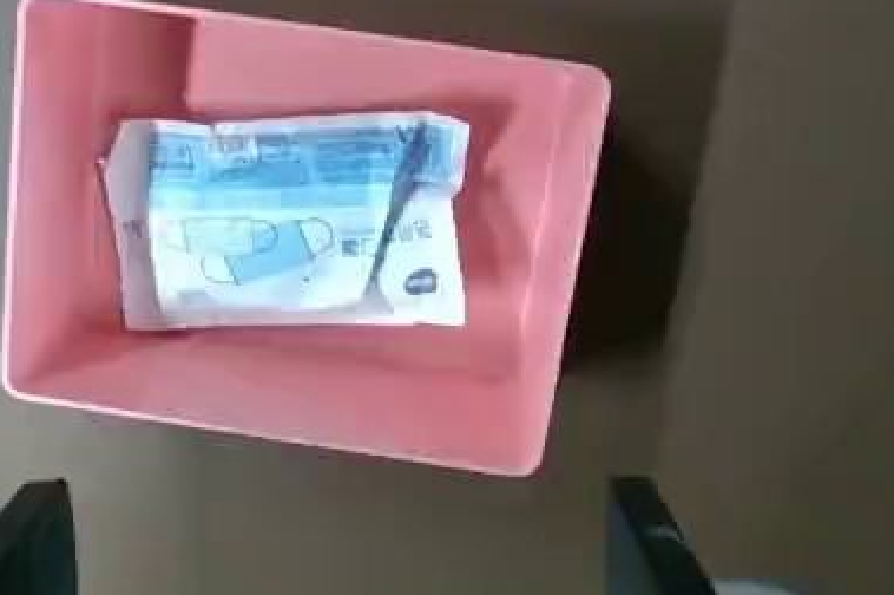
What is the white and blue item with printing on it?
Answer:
It is a packet with pictures of face masks printed on it.
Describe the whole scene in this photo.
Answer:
A packet sits inside an open pink box on a plain brownish surface, seen from above. The packet is white and blue, with pictures of face masks printed on it. Dark gripper fingers show at the bottom left and bottom right of the view.
What's the lateral misalignment of the wrapped new mask near [288, 225] relative to the jaws?
Answer:
It comes to 6.2 cm to the left.
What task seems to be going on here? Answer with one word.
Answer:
Picking
depth of the wrapped new mask near [288, 225]
Answer:
Depth: 58.4 cm.
